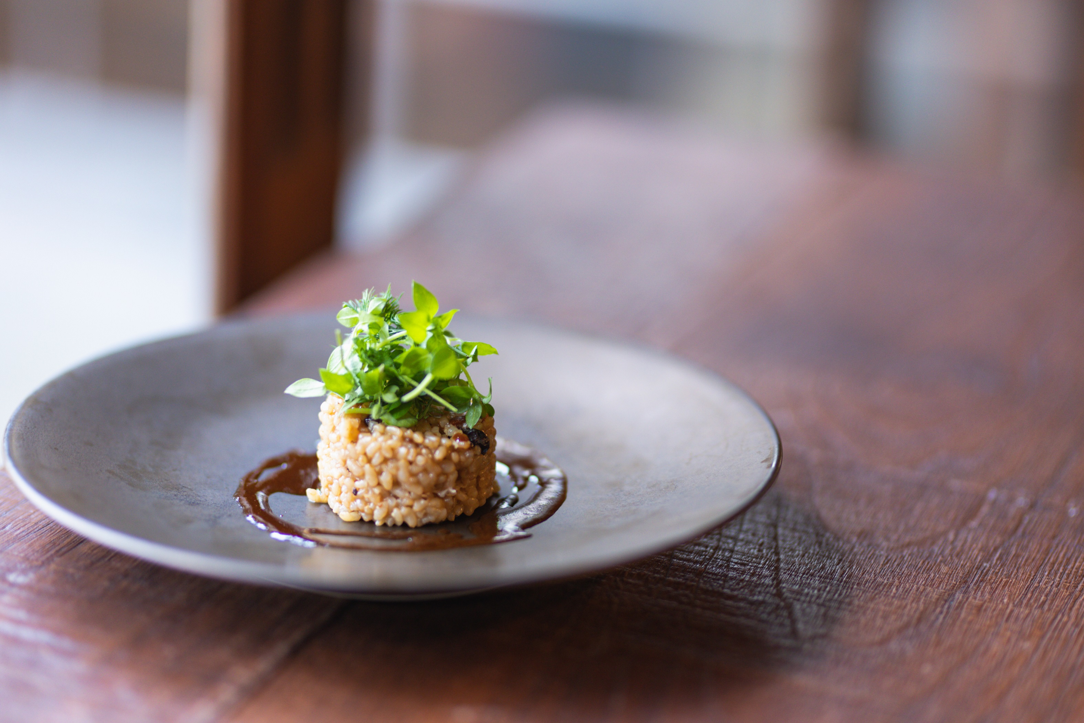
Can I get the width of the green herb garnish? 58 mm
What's the distance from my viewpoint to the molded rice portion? 594 mm
How long is the brown sauce at its longest point? 116 mm
The molded rice portion @ (401, 468) to the brown sauce @ (475, 529), how far? 35 mm
